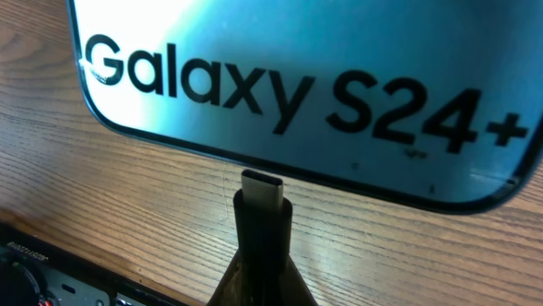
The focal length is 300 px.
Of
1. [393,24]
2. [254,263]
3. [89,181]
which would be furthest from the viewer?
[89,181]

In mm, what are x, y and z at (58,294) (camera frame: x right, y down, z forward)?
(-211, 140, 292)

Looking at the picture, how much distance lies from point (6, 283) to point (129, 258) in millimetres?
107

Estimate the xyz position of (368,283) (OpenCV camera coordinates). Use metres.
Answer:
(0.080, 0.108, 0.248)

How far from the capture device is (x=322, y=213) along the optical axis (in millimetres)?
243

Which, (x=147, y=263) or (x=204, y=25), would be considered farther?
(x=147, y=263)

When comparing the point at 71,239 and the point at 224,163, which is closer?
the point at 224,163

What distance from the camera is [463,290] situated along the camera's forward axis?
23.2 cm

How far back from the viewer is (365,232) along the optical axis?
0.239 metres

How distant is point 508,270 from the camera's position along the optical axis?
0.727ft

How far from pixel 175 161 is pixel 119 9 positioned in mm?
226

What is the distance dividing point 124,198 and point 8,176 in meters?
0.141

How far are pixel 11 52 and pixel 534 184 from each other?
1.466 ft

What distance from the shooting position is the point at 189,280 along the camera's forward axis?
0.946 ft

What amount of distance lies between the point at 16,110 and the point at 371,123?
0.366 m

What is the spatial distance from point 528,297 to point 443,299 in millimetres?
57

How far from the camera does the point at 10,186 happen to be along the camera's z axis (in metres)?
0.314

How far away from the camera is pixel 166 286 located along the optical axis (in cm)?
29.7

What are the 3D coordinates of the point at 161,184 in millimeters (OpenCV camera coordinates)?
(-100, 29, 272)

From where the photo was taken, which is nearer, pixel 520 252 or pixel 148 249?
pixel 520 252

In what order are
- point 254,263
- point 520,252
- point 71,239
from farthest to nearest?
point 71,239
point 520,252
point 254,263

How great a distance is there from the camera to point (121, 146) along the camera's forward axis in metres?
0.272

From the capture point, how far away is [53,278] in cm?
29.1
